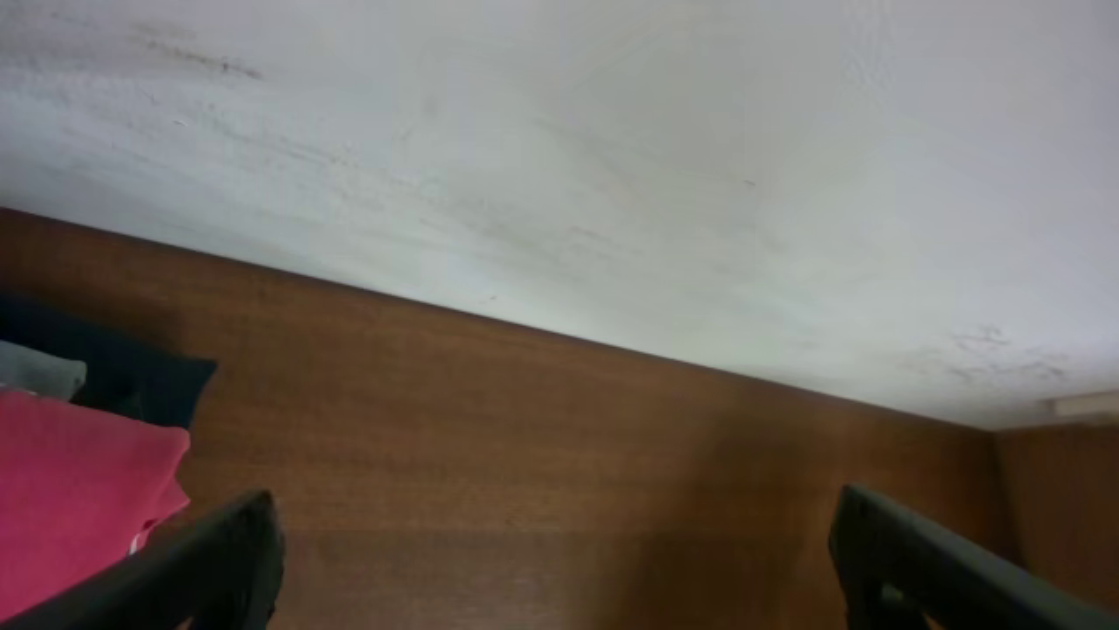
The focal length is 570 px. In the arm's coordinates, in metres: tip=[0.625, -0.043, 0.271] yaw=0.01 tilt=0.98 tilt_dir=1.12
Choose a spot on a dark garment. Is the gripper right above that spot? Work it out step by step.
Dark garment: pixel (145, 384)
Spot straight below the gripper: (273, 533)
Offset right in the image ≈ -0.074 m
Offset up in the image ≈ 0.064 m
Image right, in the arm's axes = (cos(yaw), sin(yaw)) = (cos(0.01), sin(0.01)) = (1.000, 0.010)
Image up, in the arm's axes = (-sin(yaw), cos(yaw)) = (-0.010, 1.000)
Move = offset right × image right + offset up × image up = -0.074 × (1.000, 0.010) + 0.064 × (-0.010, 1.000) = (-0.075, 0.063) m
Target = tip + move = (0.625, -0.043) + (-0.075, 0.063) = (0.550, 0.020) m
Distance to move = √((-0.075)² + 0.063²) = 0.098 m
Lined up (within 0.02 m)? 0.098 ≥ 0.02, so no
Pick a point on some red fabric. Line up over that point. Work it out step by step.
Red fabric: pixel (91, 490)
Spot straight below the gripper: (273, 533)
Offset right in the image ≈ -0.073 m
Offset up in the image ≈ 0.008 m
Image right, in the arm's axes = (cos(yaw), sin(yaw)) = (cos(0.01), sin(0.01)) = (1.000, 0.010)
Image up, in the arm's axes = (-sin(yaw), cos(yaw)) = (-0.010, 1.000)
Move = offset right × image right + offset up × image up = -0.073 × (1.000, 0.010) + 0.008 × (-0.010, 1.000) = (-0.073, 0.007) m
Target = tip + move = (0.625, -0.043) + (-0.073, 0.007) = (0.552, -0.036) m
Distance to move = √((-0.073)² + 0.007²) = 0.073 m
Lined up already (within 0.02 m)? 0.073 ≥ 0.02, so no
